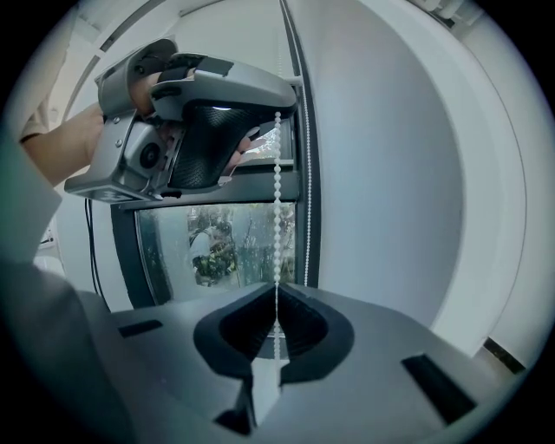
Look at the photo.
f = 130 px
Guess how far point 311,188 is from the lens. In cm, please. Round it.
Maybe 24cm.
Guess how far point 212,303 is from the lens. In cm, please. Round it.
Maybe 6cm.
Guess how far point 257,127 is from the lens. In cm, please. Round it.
Maybe 8cm.
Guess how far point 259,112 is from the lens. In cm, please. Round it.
Maybe 8cm.
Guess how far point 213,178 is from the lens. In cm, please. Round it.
Maybe 9cm.
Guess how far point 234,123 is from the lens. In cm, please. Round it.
Maybe 8cm.
